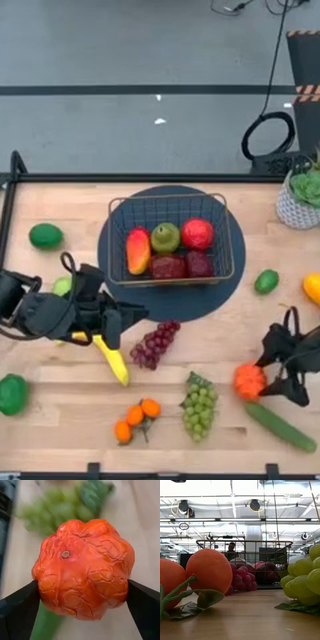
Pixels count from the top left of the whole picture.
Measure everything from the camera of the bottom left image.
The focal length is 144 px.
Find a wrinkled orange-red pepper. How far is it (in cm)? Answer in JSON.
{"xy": [82, 569], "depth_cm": 9.1}
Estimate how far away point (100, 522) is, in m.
0.103
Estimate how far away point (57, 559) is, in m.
0.102
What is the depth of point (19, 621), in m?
0.071
